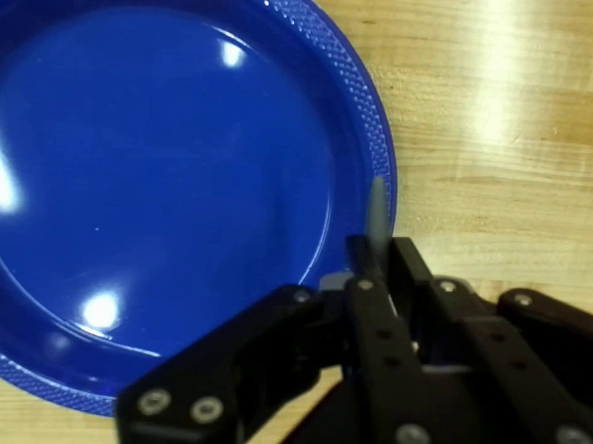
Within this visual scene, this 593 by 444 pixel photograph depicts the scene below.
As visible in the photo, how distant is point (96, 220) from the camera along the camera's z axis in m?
0.225

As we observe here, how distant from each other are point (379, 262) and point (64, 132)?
157mm

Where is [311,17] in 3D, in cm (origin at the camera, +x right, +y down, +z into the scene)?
(0.6, -8.4, 18.5)

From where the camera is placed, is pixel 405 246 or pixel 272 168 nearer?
pixel 405 246

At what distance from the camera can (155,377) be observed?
9.0 centimetres

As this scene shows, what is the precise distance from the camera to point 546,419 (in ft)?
0.239

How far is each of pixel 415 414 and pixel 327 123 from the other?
0.162 m

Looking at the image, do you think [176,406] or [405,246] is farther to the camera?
[405,246]

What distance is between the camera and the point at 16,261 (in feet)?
0.742

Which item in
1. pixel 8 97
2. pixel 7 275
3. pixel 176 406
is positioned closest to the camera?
pixel 176 406

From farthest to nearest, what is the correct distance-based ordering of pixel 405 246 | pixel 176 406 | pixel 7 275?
pixel 7 275, pixel 405 246, pixel 176 406

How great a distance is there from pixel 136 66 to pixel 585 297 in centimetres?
27.4

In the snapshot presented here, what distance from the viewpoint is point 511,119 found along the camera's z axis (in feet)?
0.754

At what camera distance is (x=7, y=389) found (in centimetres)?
24.4

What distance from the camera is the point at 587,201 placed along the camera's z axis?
24.6cm

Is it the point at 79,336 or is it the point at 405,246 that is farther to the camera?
the point at 79,336

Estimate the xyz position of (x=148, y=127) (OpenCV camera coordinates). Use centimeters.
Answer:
(-7.0, -4.5, 21.5)

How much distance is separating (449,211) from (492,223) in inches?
1.01

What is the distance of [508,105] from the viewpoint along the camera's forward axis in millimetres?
228

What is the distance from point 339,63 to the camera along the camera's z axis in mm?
192

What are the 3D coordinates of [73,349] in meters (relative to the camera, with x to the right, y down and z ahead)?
(-0.113, 0.065, 0.231)

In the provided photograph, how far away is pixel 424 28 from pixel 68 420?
279mm

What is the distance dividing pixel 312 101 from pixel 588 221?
169 mm
